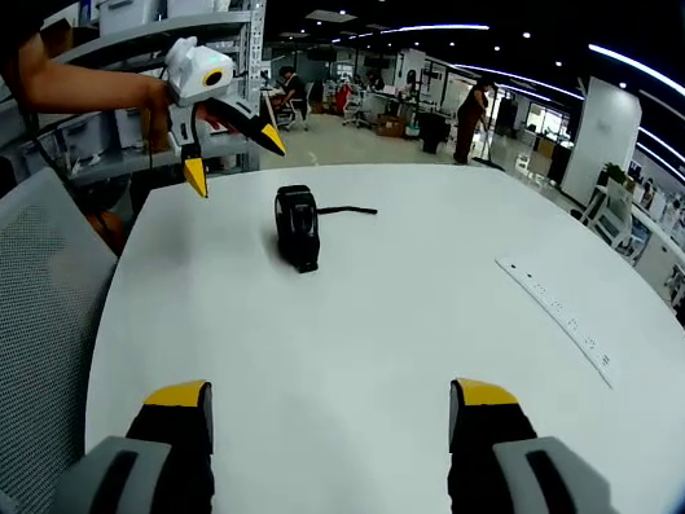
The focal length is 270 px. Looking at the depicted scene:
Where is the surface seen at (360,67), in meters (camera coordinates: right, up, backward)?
(0.433, 4.161, -5.001)

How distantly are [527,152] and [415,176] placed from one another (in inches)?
222.56

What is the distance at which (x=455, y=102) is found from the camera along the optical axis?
482.1 centimetres

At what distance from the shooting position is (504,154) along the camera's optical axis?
4.300 metres

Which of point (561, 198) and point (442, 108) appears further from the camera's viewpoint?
point (442, 108)

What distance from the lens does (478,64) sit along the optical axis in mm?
4503

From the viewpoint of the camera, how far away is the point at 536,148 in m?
4.293

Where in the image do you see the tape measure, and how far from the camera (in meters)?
[297, 227], 0.321 meters

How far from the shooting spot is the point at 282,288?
0.312 m

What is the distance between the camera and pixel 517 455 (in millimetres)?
47

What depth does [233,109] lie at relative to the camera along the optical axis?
0.300 m

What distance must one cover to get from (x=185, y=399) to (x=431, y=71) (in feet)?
20.978

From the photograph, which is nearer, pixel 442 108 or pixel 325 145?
pixel 325 145

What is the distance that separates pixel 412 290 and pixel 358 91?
5605mm

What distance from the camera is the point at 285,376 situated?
0.223 metres

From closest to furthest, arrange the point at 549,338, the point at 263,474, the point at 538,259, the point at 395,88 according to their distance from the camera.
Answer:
the point at 263,474
the point at 549,338
the point at 538,259
the point at 395,88

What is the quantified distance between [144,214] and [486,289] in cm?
59.9

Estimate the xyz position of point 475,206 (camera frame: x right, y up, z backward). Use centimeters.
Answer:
(30.9, 11.6, -57.4)
